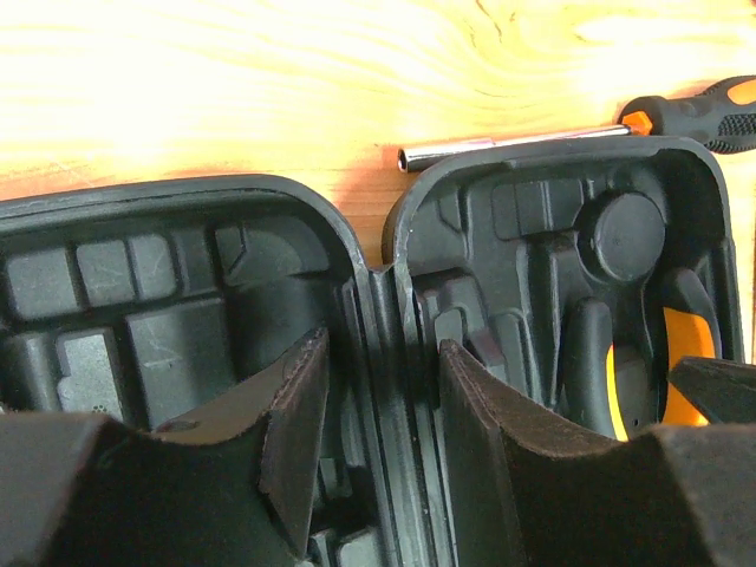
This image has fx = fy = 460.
[request] The distance from the gripper fingertips to the screwdriver at [717, 117] is what, in centimeters?
[reply] About 16.5 centimetres.
[request] Compute the distance along the gripper's forward axis from the finger tips to the black tool case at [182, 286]. Report lengths in centimeters.
[reply] About 0.5 centimetres.
[request] The black tool case, relative to the gripper: left side or right side?
[reply] Left.
